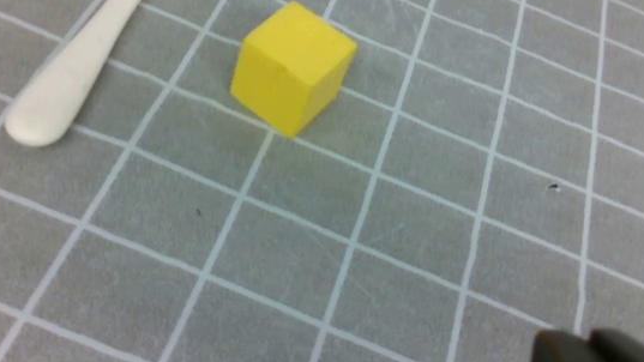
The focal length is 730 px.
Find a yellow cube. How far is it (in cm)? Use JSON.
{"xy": [294, 67], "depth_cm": 29.0}
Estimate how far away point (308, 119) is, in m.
0.315
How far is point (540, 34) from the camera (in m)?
0.398
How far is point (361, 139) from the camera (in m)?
0.324
